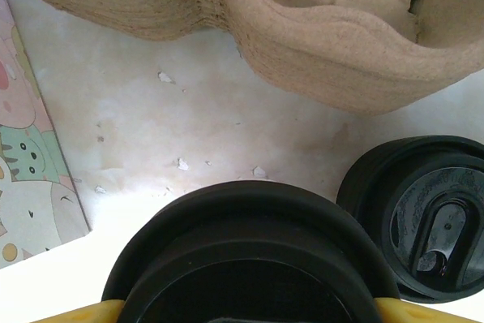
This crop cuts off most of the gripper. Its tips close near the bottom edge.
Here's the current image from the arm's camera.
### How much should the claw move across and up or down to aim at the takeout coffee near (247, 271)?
left by 0.1 cm and up by 2.4 cm

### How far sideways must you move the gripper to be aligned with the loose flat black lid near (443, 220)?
right by 9.5 cm

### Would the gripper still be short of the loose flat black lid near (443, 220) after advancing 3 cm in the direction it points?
yes

